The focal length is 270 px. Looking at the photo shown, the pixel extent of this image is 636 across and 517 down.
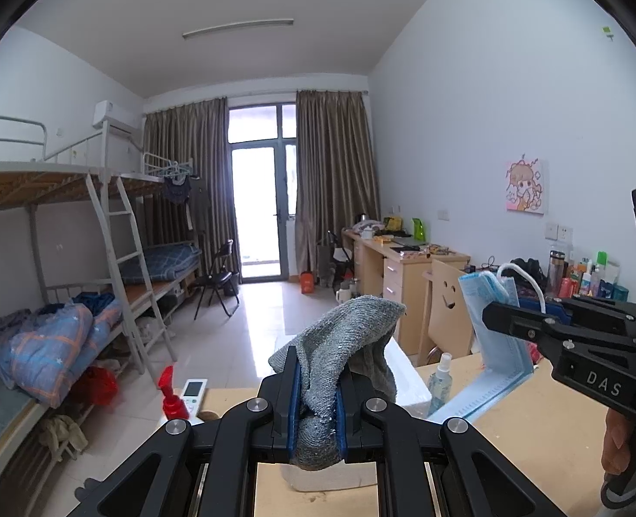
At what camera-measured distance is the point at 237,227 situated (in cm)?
367.5

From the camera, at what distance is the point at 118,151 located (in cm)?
256.5

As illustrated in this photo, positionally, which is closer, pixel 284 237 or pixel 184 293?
pixel 184 293

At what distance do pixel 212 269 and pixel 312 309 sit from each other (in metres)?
1.202

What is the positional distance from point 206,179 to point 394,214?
2503mm

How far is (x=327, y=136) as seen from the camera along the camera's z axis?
340.7 cm

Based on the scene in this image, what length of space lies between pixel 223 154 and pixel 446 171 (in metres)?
2.816

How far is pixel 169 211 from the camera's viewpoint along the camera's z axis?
10.913 feet

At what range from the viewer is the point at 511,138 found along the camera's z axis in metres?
1.131

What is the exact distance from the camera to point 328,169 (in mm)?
3499

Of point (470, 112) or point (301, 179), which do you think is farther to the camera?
point (301, 179)

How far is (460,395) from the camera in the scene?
164 mm

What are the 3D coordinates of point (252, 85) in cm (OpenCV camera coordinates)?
(-92.6, -254.1, 320.5)

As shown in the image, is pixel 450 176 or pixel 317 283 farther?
pixel 317 283

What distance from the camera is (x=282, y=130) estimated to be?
3.505 meters

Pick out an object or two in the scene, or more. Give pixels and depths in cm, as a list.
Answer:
- small blue spray bottle [440, 379]: 36.0 cm
- mask [504, 357]: 14.4 cm
- grey sock [339, 351]: 9.1 cm

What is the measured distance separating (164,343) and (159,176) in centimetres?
165.4

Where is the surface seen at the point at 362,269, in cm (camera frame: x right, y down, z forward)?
(44.6, 11.4, 267.4)
